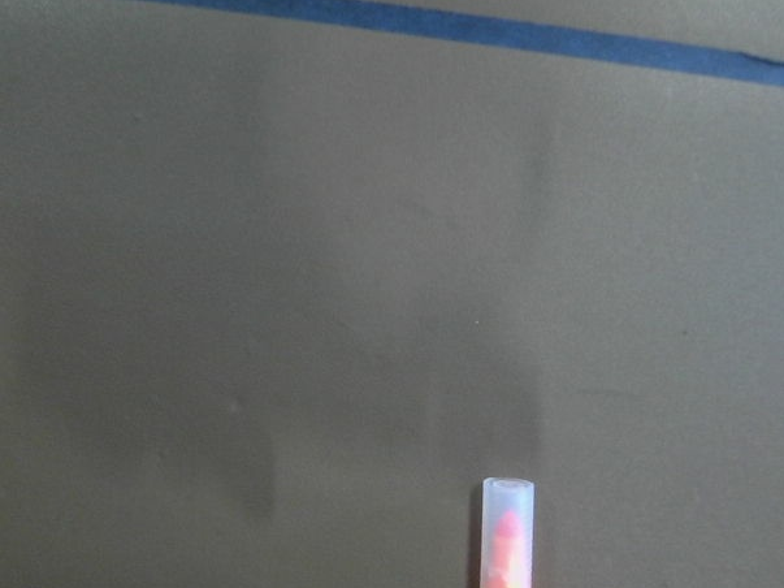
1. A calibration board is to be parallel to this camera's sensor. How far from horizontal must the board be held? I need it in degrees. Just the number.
6
